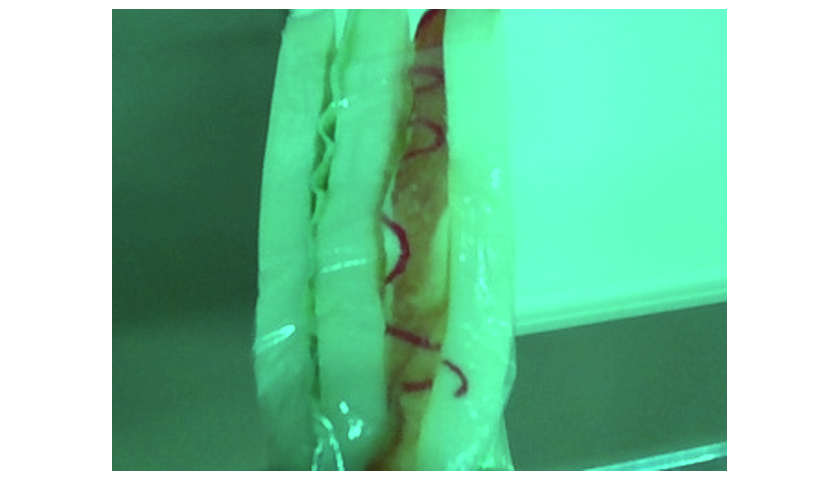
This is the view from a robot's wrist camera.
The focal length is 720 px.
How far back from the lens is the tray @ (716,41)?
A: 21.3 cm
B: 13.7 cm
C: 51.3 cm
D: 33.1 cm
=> D
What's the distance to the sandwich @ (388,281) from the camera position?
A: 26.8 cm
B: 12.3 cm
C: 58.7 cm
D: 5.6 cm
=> B
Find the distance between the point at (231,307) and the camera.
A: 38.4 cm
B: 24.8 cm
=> A
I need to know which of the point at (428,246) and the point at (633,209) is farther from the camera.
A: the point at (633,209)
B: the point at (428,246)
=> A
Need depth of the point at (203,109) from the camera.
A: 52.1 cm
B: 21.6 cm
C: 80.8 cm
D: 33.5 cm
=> D
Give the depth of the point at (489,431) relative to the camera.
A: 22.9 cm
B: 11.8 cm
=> B
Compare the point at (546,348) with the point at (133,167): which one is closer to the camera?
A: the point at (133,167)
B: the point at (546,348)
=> A
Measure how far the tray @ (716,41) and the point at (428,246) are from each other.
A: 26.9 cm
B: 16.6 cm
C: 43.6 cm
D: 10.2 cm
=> A
